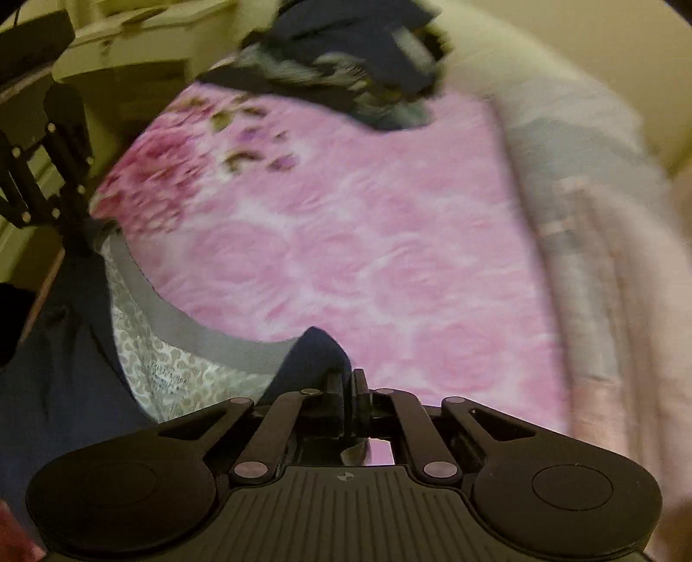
### which is nearer, the surface at (181, 110) or the surface at (543, 342)
Tell me briefly.
Looks like the surface at (543, 342).

### Camera-to-surface at (226, 222) range (cm)? Tell me briefly.
Roughly 33.1 centimeters from the viewpoint.

### Tell me how far into the scene the surface at (289, 93) sits, measured from the camera. Give it in cm. Tell me briefly.
Estimated at 52.3 centimeters.

